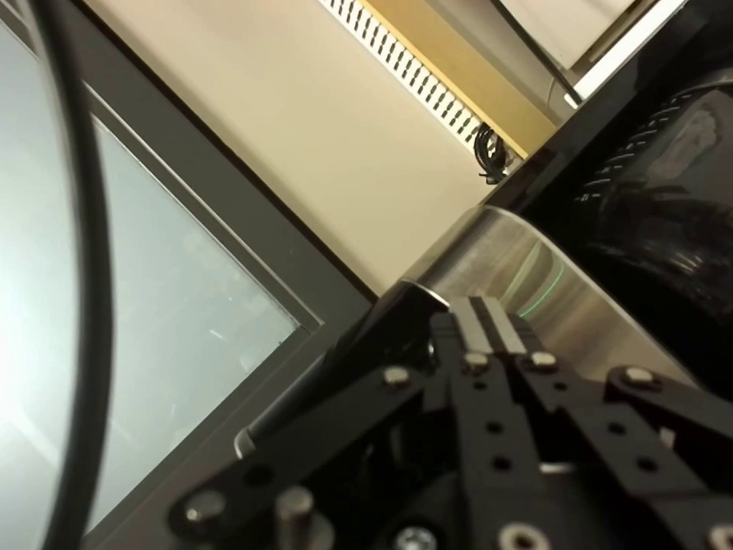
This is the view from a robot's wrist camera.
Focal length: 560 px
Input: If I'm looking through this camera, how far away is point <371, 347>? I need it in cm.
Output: 20.8 cm, roughly.
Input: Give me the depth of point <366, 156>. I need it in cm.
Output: Around 63.3 cm.
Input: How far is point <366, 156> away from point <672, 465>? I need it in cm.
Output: They're about 57.1 cm apart.
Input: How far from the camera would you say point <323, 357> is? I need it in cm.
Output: 21.5 cm or so.
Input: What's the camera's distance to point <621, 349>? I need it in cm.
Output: It's about 20.2 cm away.
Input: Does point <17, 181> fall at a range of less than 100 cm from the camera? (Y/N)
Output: Y
